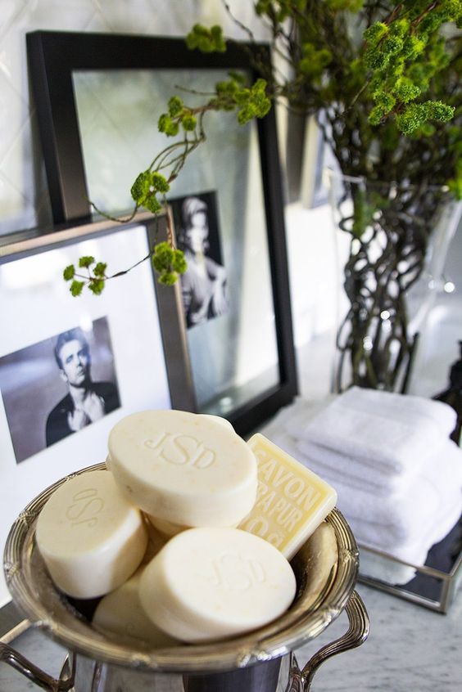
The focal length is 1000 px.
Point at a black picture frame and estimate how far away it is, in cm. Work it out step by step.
Position in the image: (72, 162)
Opposite edges: (52, 31), (295, 394)
Size in pixels = sqrt((295 - 52)^2 + (394 - 31)^2) = 437 px
True size: about 38.1 cm
Depth = focal length * true size / size in pixels = 1000 * 38.1 / 437 = 87.2 cm
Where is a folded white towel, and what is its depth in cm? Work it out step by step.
Position in the image: (380, 428)
Opposite edges: (287, 426), (450, 431)
Size in pixels = sqrt((450 - 287)^2 + (431 - 426)^2) = 163 px
True size: about 14.8 cm
Depth = focal length * true size / size in pixels = 1000 * 14.8 / 163 = 90.8 cm
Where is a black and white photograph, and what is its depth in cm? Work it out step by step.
Position in the image: (201, 258)
Opposite edges: (195, 195), (206, 320)
Size in pixels = sqrt((206 - 195)^2 + (320 - 195)^2) = 125 px
True size: about 12.7 cm
Depth = focal length * true size / size in pixels = 1000 * 12.7 / 125 = 101.6 cm
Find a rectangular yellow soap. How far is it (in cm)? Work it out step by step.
Position in the image: (286, 498)
Opposite edges: (258, 433), (297, 549)
Size in pixels = sqrt((297 - 258)^2 + (549 - 433)^2) = 122 px
True size: about 8.4 cm
Depth = focal length * true size / size in pixels = 1000 * 8.4 / 122 = 68.9 cm
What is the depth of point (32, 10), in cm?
81.8
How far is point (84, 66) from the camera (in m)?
0.847
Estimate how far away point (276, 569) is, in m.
0.631
